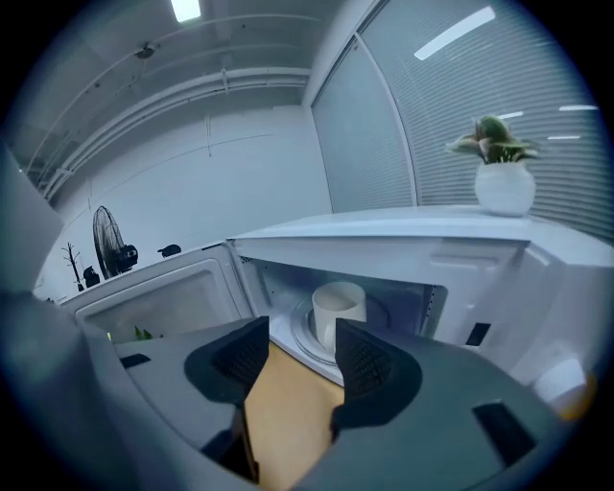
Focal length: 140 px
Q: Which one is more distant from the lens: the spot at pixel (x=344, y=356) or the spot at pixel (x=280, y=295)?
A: the spot at pixel (x=280, y=295)
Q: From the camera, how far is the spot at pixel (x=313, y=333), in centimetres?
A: 26 cm
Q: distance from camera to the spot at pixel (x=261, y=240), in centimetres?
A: 18 cm
